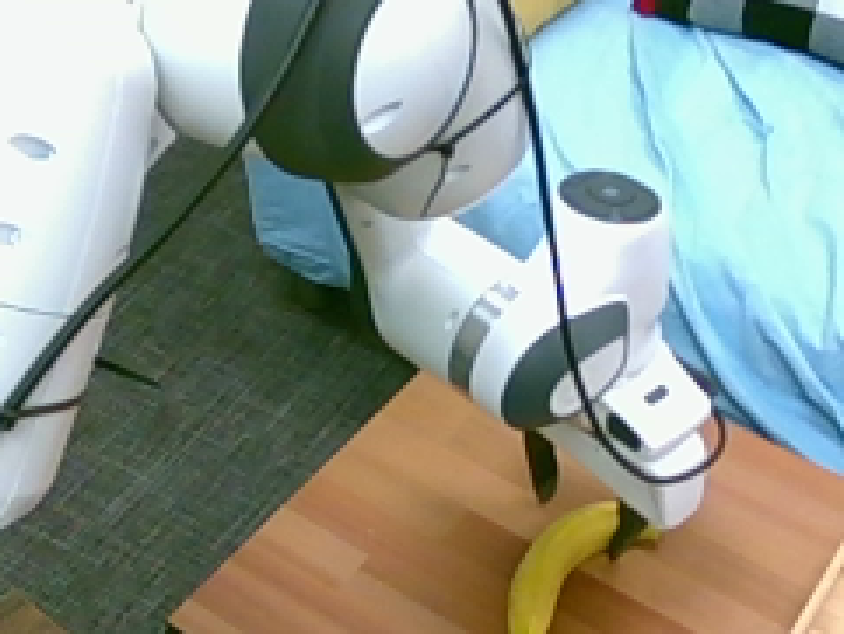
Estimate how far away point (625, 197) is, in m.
0.913
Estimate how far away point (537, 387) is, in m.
0.879
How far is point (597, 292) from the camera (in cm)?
89.5
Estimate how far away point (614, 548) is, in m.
1.132
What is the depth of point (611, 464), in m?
1.057
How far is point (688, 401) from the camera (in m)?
0.999
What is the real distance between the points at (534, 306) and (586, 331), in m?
0.037
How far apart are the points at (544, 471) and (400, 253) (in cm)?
33.3
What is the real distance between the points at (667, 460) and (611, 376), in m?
0.113
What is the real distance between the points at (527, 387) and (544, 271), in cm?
7.7
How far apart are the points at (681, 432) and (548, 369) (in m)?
0.158
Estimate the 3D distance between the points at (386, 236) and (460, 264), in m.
0.077
